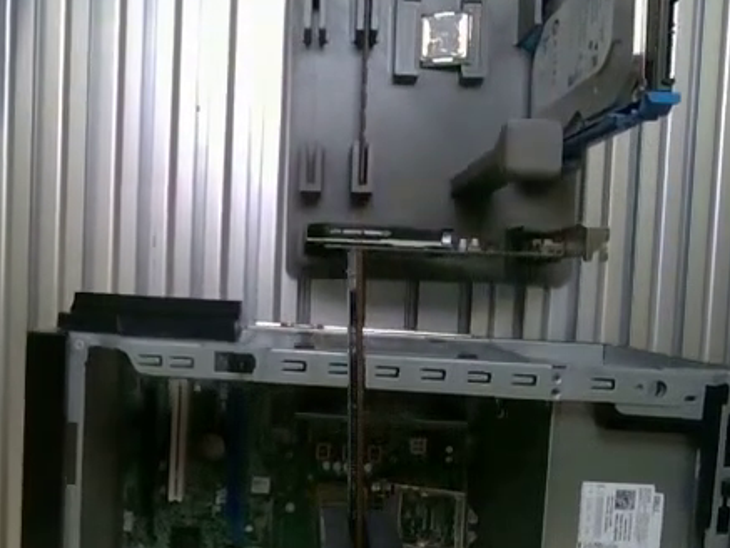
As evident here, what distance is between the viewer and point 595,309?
0.496m

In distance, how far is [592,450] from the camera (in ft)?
1.105

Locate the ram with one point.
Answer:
[353,371]

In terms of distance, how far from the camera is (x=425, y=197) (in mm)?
479

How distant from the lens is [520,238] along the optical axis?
17.84 inches

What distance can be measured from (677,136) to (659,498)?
0.280m

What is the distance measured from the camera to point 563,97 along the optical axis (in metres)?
0.428

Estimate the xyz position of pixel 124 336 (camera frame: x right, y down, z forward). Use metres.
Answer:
(-0.116, 0.030, 0.308)

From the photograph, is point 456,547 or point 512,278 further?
point 512,278

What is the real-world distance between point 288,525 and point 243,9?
37.2cm

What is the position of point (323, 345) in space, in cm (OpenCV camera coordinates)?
(-2.3, 3.8, 35.3)

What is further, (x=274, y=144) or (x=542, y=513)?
(x=274, y=144)

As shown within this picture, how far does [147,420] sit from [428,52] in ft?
1.069

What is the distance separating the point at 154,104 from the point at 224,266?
0.413 ft

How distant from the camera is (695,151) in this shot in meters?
0.505

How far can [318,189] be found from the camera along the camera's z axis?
1.491 ft

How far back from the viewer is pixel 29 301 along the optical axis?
1.503ft

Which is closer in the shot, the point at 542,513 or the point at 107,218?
the point at 542,513
